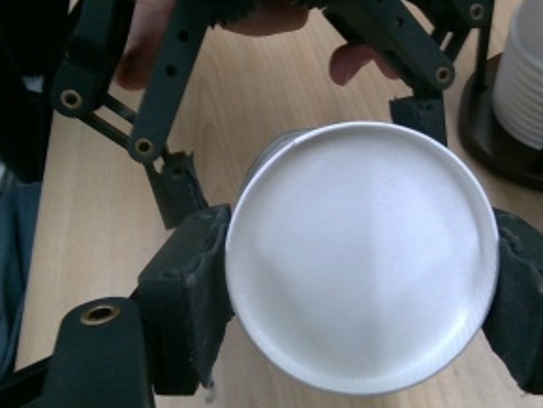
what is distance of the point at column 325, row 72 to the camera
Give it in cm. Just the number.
29.1
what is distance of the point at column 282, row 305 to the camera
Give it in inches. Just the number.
3.3
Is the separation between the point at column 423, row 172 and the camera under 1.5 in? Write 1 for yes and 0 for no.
0
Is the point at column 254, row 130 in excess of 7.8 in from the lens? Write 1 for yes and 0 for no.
1
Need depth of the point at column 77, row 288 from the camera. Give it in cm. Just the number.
25.0
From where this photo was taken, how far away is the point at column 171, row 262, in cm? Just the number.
7.6
